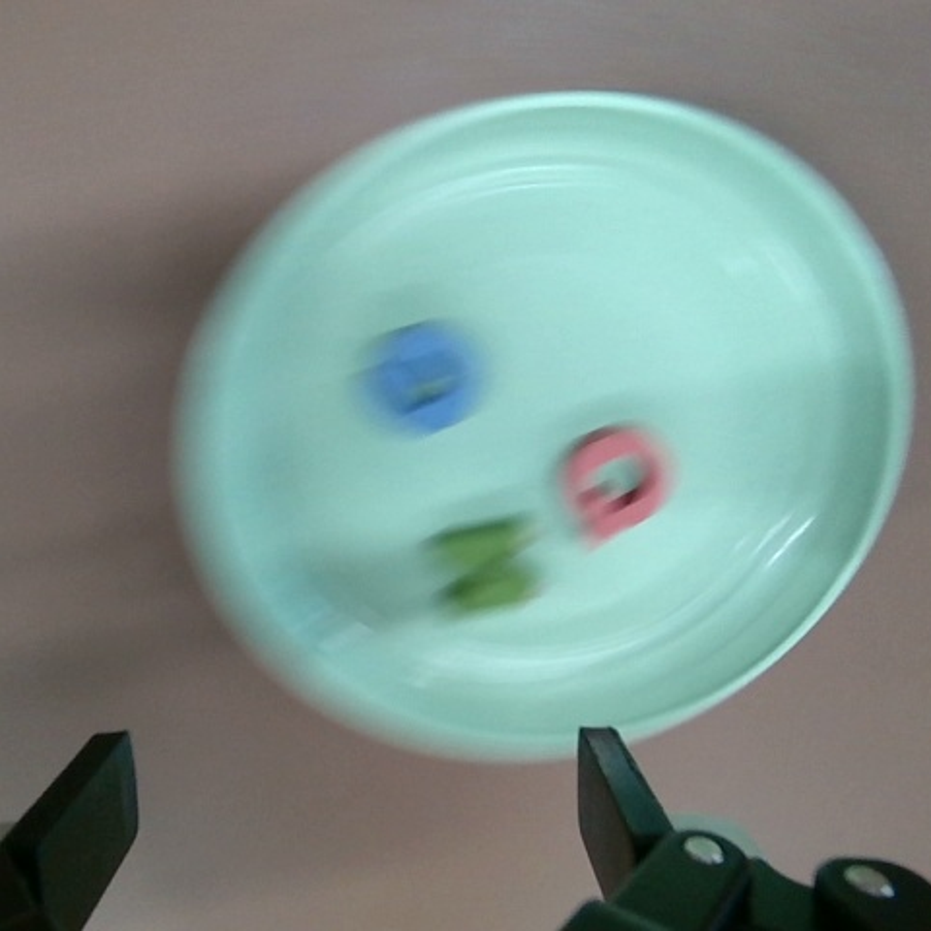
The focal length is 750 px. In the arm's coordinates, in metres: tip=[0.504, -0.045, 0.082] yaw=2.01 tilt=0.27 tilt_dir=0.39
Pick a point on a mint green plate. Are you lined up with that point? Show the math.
Mint green plate: at (641, 266)
Spot straight below the gripper: (372, 555)
Gap right in the picture ≈ 0.077 m
Gap up in the picture ≈ 0.090 m
Picture right, in the arm's axes = (cos(yaw), sin(yaw)) = (cos(2.01), sin(2.01)) = (-0.425, 0.905)
Picture up, in the arm's axes = (-sin(yaw), cos(yaw)) = (-0.905, -0.425)
Move = gap right × picture right + gap up × picture up = 0.077 × (-0.425, 0.905) + 0.090 × (-0.905, -0.425) = (-0.114, 0.031) m
Goal = tip + move = (0.504, -0.045) + (-0.114, 0.031) = (0.390, -0.014) m
Length of the move = √((-0.114)² + 0.031²) = 0.118 m
Lined up (within 0.02 m)? 0.118 ≥ 0.02, so no
